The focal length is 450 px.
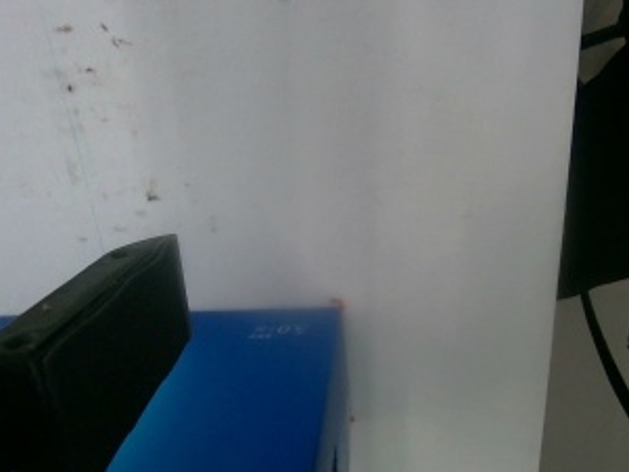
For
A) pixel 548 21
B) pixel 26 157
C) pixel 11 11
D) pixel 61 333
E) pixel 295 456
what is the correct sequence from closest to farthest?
pixel 61 333 < pixel 295 456 < pixel 548 21 < pixel 11 11 < pixel 26 157

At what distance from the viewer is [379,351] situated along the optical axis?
0.308m

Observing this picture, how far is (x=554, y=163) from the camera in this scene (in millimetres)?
254

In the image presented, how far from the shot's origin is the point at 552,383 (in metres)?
1.019

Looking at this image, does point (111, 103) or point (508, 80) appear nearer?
point (508, 80)

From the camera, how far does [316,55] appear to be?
253mm

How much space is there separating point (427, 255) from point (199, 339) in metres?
0.148

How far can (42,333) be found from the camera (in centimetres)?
6.3

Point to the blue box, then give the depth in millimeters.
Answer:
(245,402), 219 millimeters

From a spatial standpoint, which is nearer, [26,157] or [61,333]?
[61,333]

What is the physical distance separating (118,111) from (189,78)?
48 mm

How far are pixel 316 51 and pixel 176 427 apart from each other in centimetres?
20.3

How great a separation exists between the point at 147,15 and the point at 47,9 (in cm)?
5.6

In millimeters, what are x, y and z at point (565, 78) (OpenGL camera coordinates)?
(140, 89, -239)

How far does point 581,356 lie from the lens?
0.988m

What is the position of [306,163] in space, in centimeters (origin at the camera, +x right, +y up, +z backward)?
(-0.4, 4.3, -27.3)

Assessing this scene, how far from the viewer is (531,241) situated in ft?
0.886

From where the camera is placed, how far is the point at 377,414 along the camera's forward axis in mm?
325
